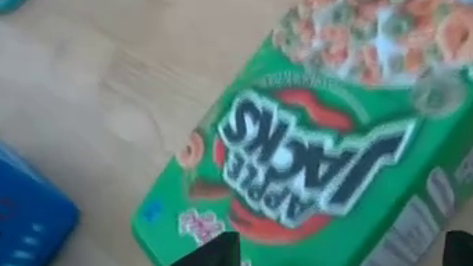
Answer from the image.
The horizontal and vertical correction to target the green cereal box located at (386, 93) is 1.3 centimetres right and 3.4 centimetres up.
The camera sees the green cereal box at a depth of 11.8 centimetres.
